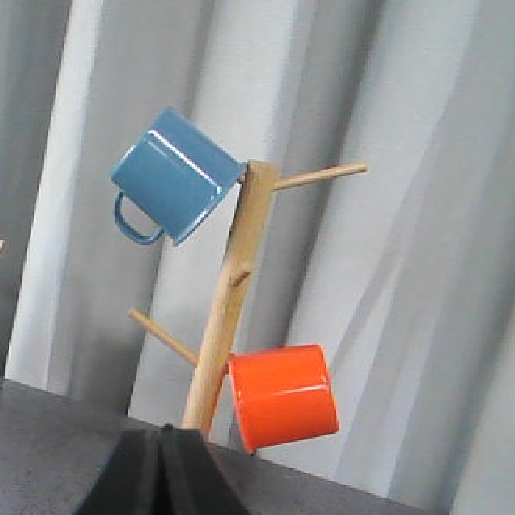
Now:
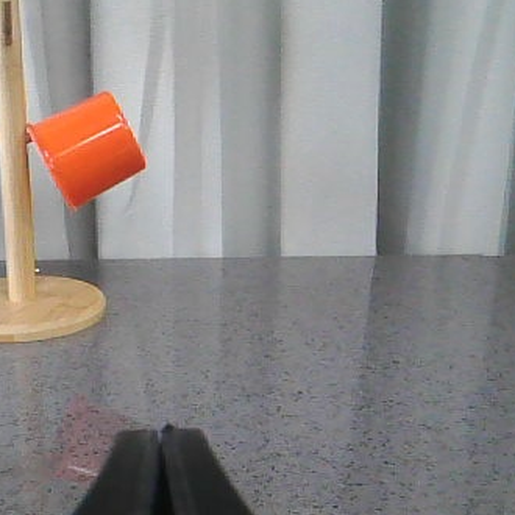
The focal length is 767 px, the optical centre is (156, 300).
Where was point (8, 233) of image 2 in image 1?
hidden
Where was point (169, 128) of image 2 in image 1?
[367, 359]
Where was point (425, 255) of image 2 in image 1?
out of view
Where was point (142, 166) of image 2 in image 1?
[332, 429]
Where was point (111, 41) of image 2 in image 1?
[333, 260]
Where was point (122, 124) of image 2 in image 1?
[324, 385]
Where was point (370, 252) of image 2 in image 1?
out of view
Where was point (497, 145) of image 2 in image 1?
out of view
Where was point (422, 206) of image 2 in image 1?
out of view
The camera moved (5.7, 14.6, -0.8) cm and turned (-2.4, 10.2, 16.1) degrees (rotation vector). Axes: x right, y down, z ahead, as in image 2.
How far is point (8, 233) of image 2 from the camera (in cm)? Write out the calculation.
Match in image 1: hidden, so can't triangulate
Depth: about 59.3 cm
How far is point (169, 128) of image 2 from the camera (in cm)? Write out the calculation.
Match in image 1: (367, 359)
Lens distortion: small
Without the rotation = (367, 359) rotated by (2.4, -10.2, -16.1) degrees = (230, 286)
Shift in y = 286 - 128 = 158 px
Pixels from centre = 286 - 300 = -14 px
Depth = (focal length * move down - pixels from centre * move ahead) / shift = (767 * 14.6 - (-14) * (-0.8)) / 158 = (11198.2 - 11.2) / 158 = 11187 / 158 = 70.8 cm
